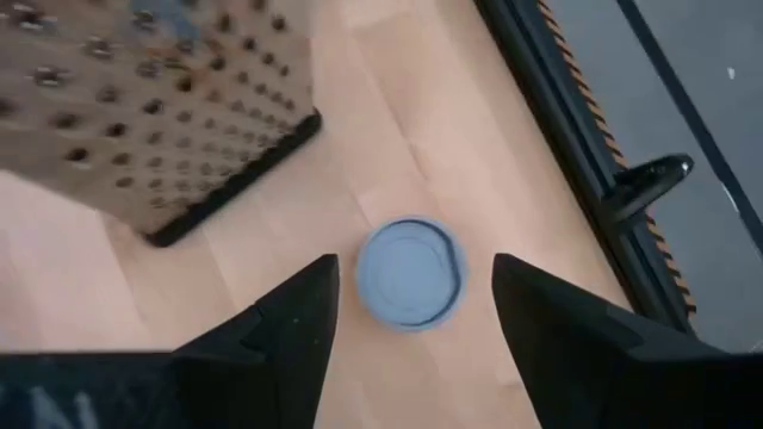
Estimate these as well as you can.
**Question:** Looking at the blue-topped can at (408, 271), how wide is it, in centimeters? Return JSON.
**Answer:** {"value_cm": 6.5}

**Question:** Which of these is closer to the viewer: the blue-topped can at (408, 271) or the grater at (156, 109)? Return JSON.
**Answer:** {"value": "grater"}

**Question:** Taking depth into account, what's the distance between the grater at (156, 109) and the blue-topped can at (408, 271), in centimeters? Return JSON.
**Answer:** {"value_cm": 15.2}

